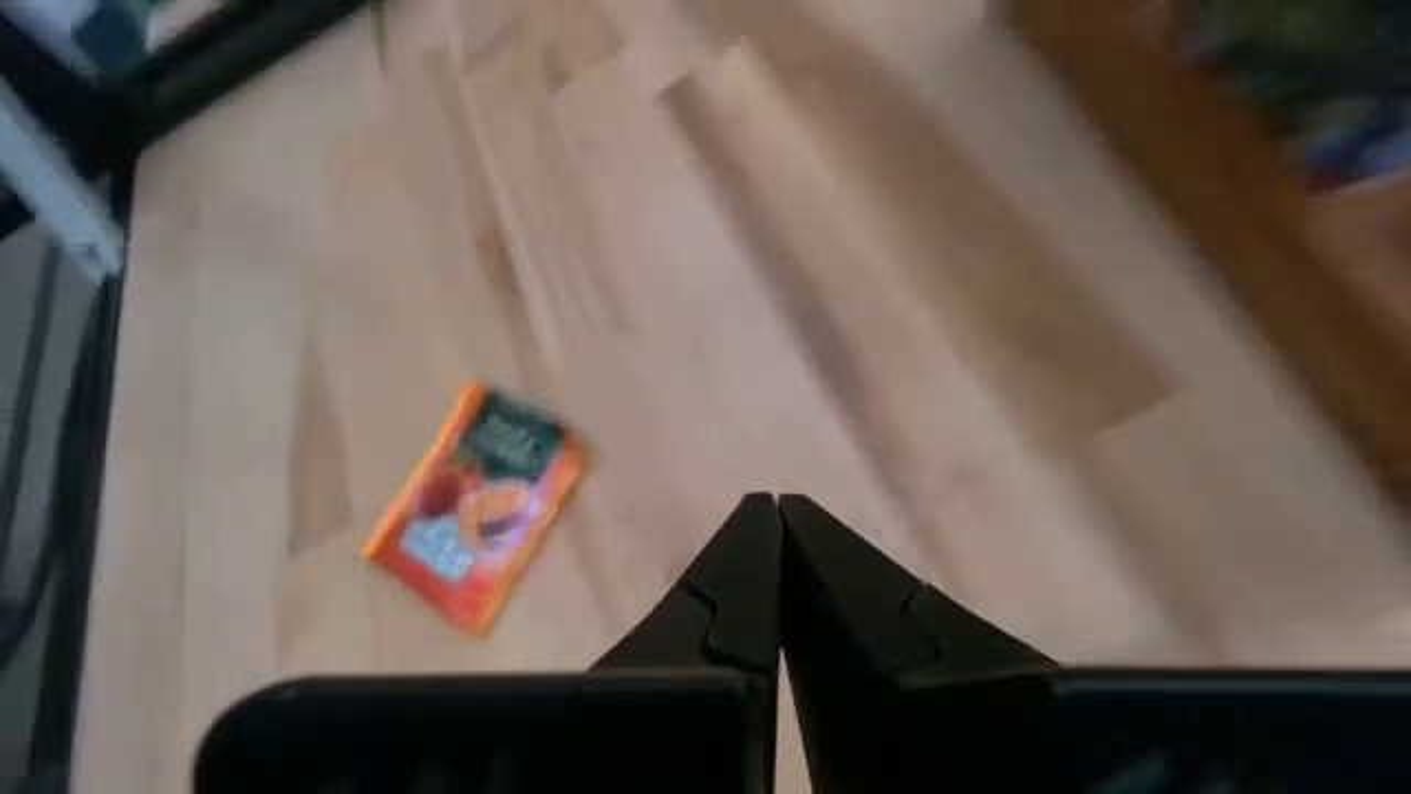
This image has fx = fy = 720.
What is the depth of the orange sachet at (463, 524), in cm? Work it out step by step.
Physical span ≈ 7.5 cm
Opposite edges: (422, 594), (533, 409)
Span in pixels = sqrt((533 - 422)^2 + (594 - 409)^2) = 216 px
Depth = focal length * physical span / span in pixels = 720 * 7.5 / 216 = 25.0 cm
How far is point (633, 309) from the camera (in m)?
0.27
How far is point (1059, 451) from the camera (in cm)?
20.1
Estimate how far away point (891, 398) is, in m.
0.22
